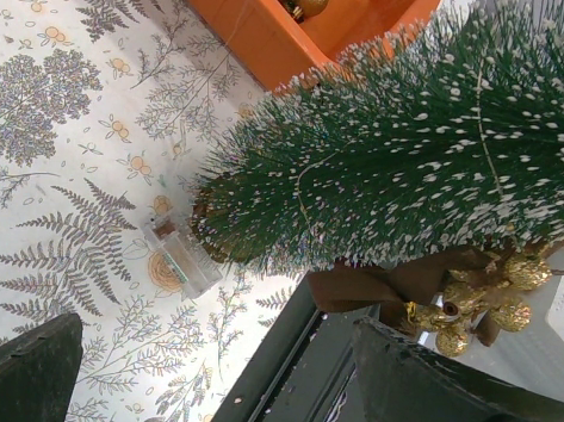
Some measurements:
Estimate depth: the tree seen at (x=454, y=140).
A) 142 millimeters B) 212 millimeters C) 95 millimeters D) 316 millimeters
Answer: A) 142 millimeters
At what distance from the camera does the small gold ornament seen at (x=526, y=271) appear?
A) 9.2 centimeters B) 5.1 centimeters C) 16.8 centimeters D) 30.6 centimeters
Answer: C) 16.8 centimeters
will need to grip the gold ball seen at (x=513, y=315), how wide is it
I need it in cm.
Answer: 1.3 centimeters
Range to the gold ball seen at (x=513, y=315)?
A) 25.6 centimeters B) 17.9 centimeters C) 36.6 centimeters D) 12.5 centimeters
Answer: B) 17.9 centimeters
